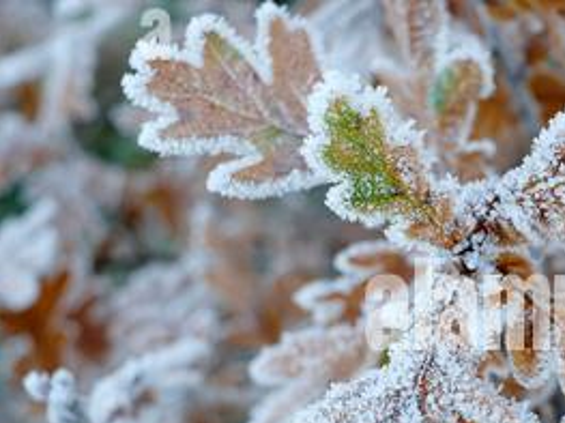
The green leaf at (364, 159) has a depth from the camera of 13 inches.
